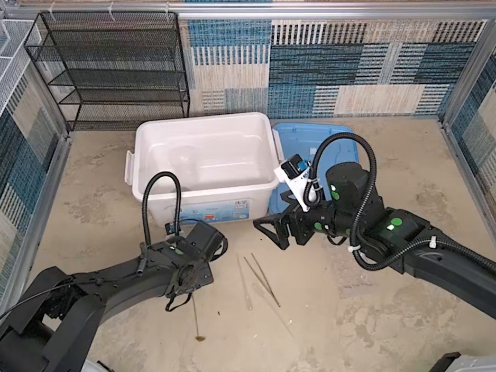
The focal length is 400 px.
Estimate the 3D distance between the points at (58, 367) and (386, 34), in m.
1.028
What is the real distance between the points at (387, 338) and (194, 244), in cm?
45.8
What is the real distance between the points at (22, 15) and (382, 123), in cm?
102.2
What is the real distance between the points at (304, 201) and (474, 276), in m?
0.268
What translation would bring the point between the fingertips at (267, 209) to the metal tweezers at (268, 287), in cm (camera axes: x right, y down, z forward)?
0.9, 19.1, 12.3
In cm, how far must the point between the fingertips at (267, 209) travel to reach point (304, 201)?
11.6
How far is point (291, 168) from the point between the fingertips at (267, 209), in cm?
13.8
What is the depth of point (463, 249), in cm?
52.8
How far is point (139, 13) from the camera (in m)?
0.947
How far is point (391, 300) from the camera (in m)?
0.882
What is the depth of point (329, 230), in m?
0.668
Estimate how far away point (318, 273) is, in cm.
92.0
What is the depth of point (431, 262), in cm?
53.0
